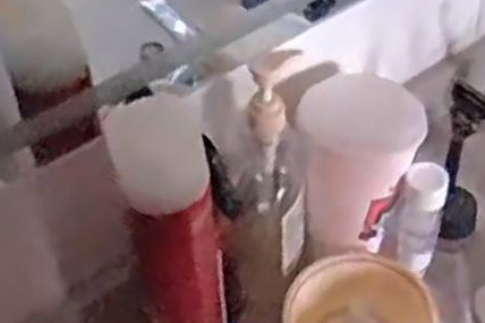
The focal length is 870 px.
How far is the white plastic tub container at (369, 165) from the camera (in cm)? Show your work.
Edges: (361, 72), (361, 250)
Real span: about 14.1 cm
Apparent span = 250 - 72 = 178 px
Distance = focal length * real span / apparent span = 870 * 14.1 / 178 = 68.9 cm
